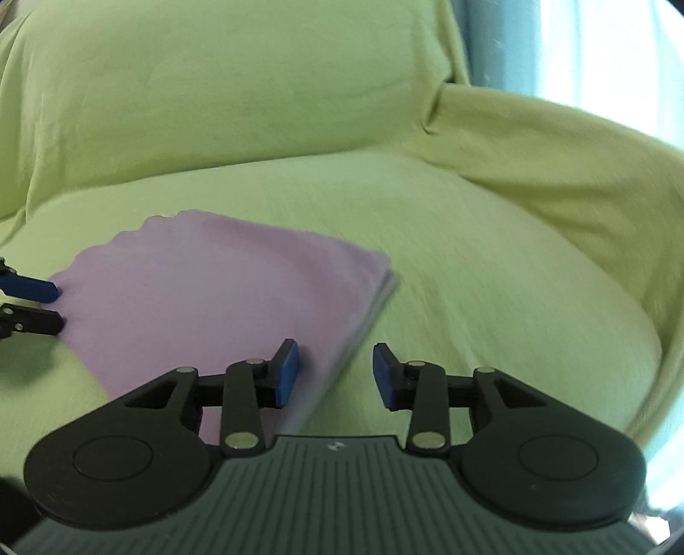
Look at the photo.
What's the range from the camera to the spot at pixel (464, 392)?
Maybe 9 cm.

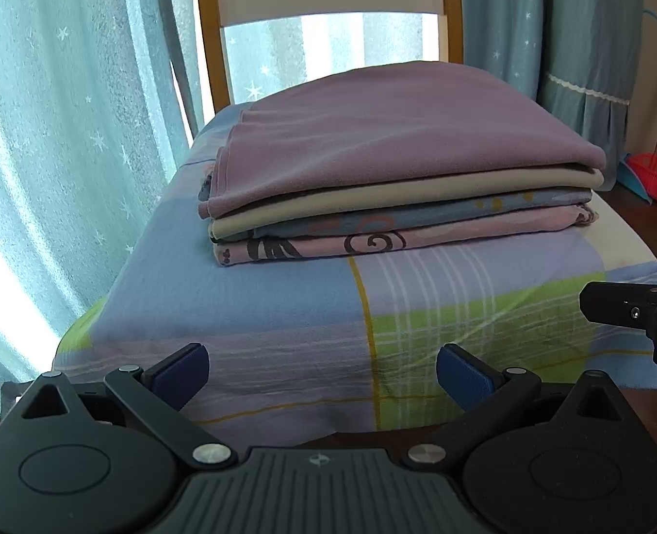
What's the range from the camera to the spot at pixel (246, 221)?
Maybe 18 cm.

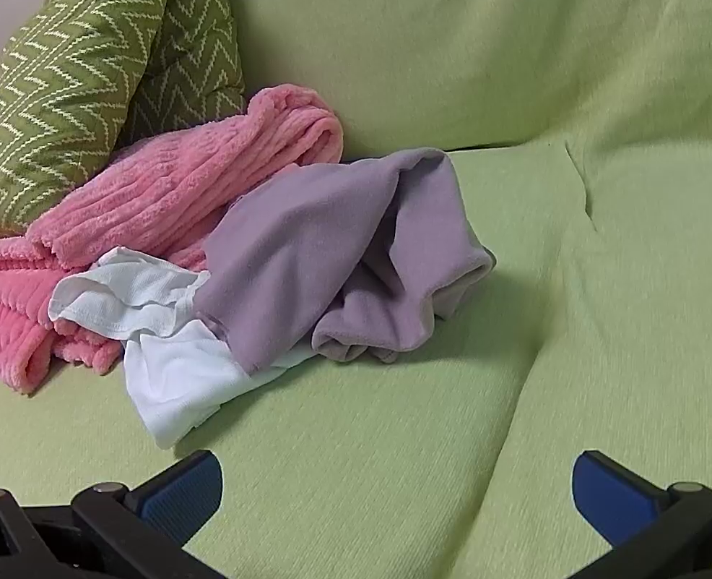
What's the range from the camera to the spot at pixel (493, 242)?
Maybe 42 cm.

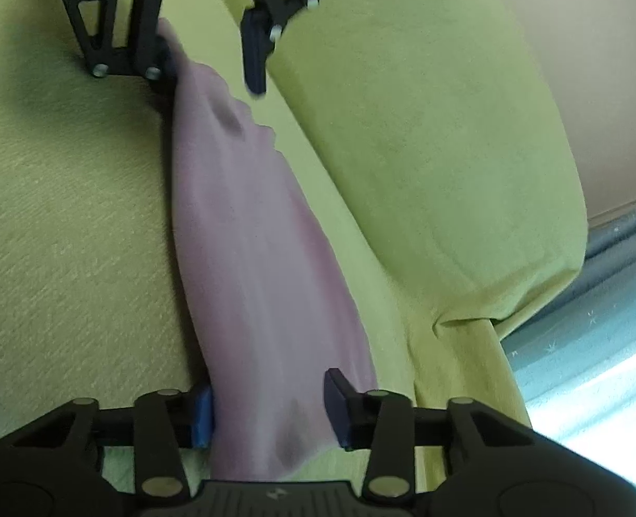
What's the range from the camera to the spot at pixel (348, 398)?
Maybe 11 cm.

